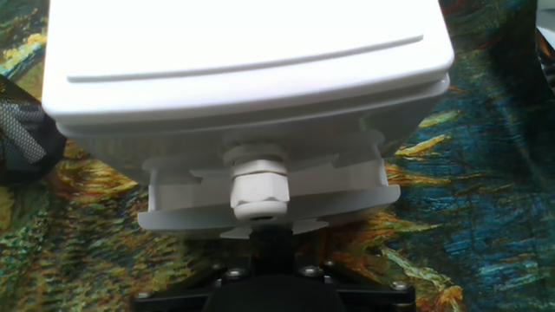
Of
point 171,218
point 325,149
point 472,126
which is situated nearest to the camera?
point 325,149

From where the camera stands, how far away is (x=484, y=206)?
1.093 feet

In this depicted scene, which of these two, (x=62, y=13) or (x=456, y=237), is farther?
(x=456, y=237)

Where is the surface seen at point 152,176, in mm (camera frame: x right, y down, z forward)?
(-72, 14, 221)

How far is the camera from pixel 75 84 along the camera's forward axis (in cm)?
15.6

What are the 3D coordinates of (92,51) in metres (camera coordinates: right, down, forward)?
(-0.076, -0.041, 0.160)

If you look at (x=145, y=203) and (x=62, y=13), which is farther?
(x=145, y=203)

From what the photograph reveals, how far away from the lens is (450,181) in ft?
1.117

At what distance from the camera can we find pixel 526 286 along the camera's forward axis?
312 millimetres

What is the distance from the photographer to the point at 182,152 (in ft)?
0.604

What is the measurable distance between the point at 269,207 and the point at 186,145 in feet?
0.153

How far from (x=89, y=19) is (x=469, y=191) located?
31.0 centimetres

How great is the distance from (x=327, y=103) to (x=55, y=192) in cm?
29.1

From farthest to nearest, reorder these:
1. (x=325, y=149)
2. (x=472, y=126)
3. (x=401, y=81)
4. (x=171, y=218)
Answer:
(x=472, y=126) > (x=171, y=218) > (x=325, y=149) > (x=401, y=81)

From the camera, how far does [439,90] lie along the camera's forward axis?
162mm

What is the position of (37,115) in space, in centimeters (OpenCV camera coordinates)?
(-21.5, -3.2, 35.0)

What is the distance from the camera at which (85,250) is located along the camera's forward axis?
328mm

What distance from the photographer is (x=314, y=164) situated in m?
0.219

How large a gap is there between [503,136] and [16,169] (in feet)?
1.412

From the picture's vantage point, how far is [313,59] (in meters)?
0.156

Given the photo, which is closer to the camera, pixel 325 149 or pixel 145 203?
pixel 325 149

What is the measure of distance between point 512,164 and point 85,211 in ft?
1.220

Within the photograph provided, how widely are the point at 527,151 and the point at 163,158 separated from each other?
31.2 cm
